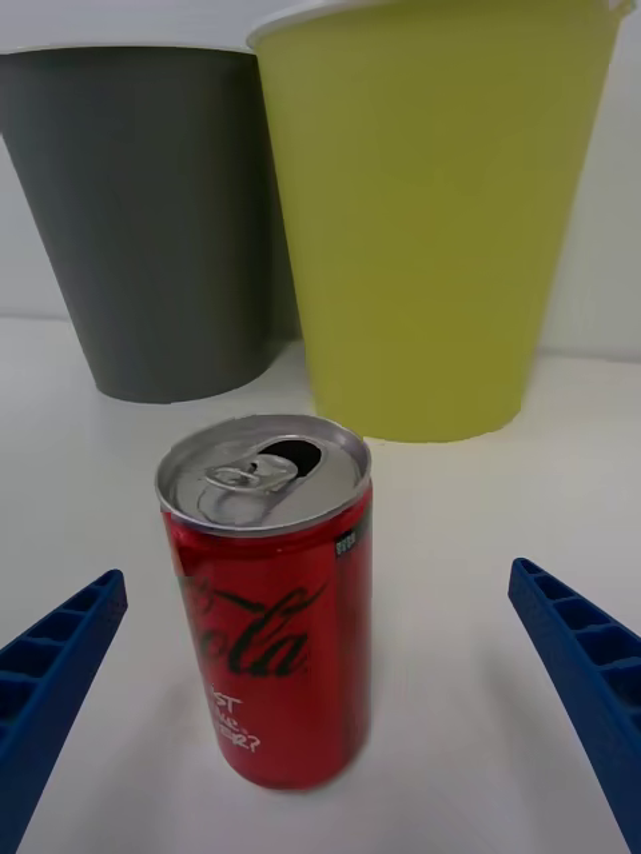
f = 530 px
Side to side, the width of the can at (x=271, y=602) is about 47 mm.
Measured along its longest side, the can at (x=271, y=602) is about 108 mm.
